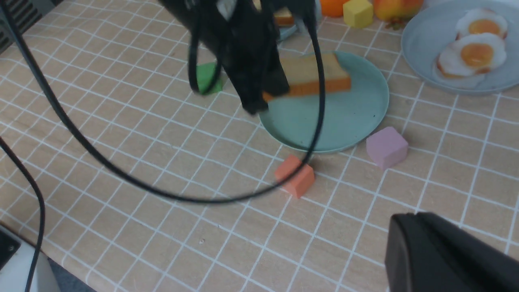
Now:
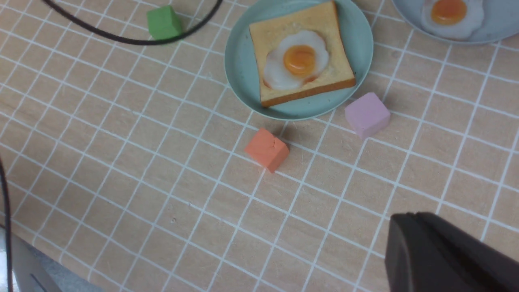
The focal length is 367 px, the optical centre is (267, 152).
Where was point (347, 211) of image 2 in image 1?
[371, 233]
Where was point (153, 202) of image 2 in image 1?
[184, 224]
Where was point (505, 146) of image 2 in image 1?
[515, 176]
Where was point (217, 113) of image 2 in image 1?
[249, 147]
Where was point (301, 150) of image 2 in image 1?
[326, 179]
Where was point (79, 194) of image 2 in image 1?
[114, 216]
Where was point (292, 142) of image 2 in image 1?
[317, 172]
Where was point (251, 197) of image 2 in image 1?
[278, 220]
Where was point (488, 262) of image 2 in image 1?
on the gripper
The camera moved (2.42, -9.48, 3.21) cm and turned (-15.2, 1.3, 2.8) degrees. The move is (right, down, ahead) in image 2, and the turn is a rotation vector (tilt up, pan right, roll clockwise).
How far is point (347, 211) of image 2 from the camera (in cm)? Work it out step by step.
Same point in image 1: (371, 233)
Lens distortion: small
Corrected for the turn = (371, 233) rotated by (15.2, -1.3, -2.8) degrees = (361, 129)
Parallax in y = 129 - 211 = -82 px
Pixels from centre = 129 - 152 = -23 px
Depth = (focal length · move down - pixels from centre · move ahead) / parallax = (367 · (-9.48) - (-23) · 3.21) / (-82) = (-3479.16 - (-73.83)) / (-82) = -3405.33 / (-82) = 41.5 cm
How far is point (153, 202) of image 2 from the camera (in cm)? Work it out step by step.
Same point in image 1: (184, 224)
Lens distortion: small
Corrected for the turn = (184, 224) rotated by (15.2, -1.3, -2.8) degrees = (178, 130)
Parallax in y = 130 - 202 = -72 px
Pixels from centre = 130 - 152 = -22 px
Depth = (focal length · move down - pixels from centre · move ahead) / parallax = (367 · (-9.48) - (-22) · 3.21) / (-72) = (-3479.16 - (-70.62)) / (-72) = -3408.54 / (-72) = 47.3 cm
